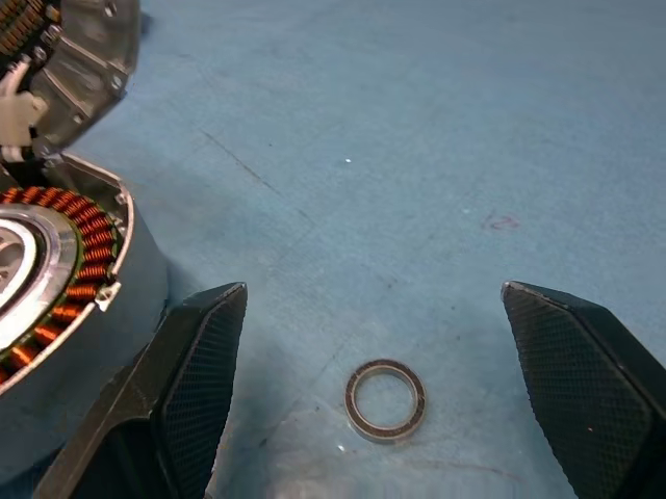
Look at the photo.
As far as I can tell, the surface at (507, 274) is 5.1 inches from the camera.
The camera sees the surface at (308, 224) at a depth of 5.8 inches.
The surface at (258, 161) appears at a camera distance of 6.8 inches.
Comparing the surface at (453, 166) with the surface at (28, 136), the nearer to the camera is the surface at (28, 136).
